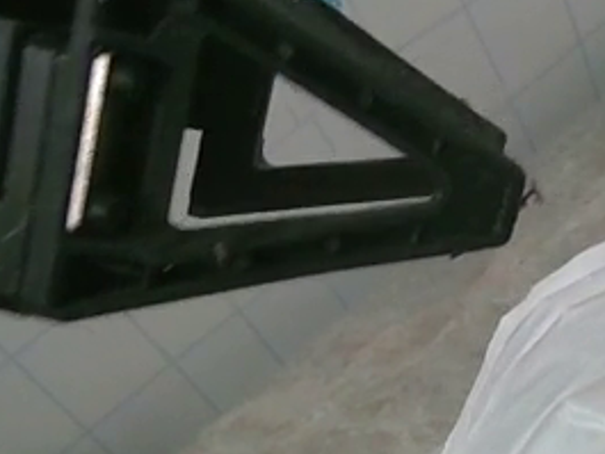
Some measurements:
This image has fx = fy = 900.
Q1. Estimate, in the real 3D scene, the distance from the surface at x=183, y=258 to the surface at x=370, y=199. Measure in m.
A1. My estimate is 0.078 m.

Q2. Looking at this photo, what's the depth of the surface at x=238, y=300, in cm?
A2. Its depth is about 72.4 cm.

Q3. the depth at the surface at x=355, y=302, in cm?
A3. Its depth is about 77.2 cm.

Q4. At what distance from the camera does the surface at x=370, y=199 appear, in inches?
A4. Its depth is about 8.6 in.

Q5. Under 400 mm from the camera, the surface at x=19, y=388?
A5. no

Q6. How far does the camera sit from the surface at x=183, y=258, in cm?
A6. 15.1 cm from the camera.

